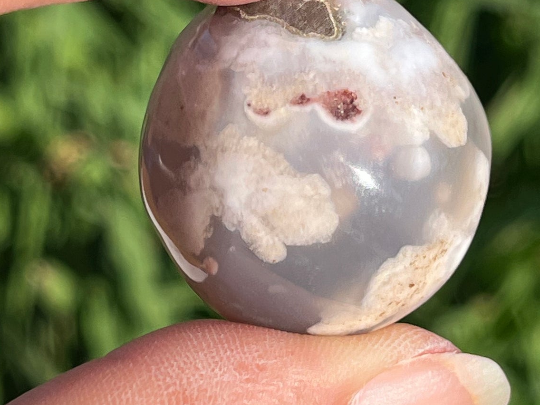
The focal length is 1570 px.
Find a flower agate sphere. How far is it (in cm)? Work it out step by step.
Pixel: (313, 160)
Edges: (223, 9), (404, 314)
Size in the image = sqrt((404 - 223)^2 + (314 - 9)^2) = 355 px
Physical size: about 2.8 cm
Depth = focal length * physical size / size in the image = 1570 * 2.8 / 355 = 12.4 cm
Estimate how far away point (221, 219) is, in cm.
12.4
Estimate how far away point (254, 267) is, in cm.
12.4
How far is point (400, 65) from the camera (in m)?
0.124
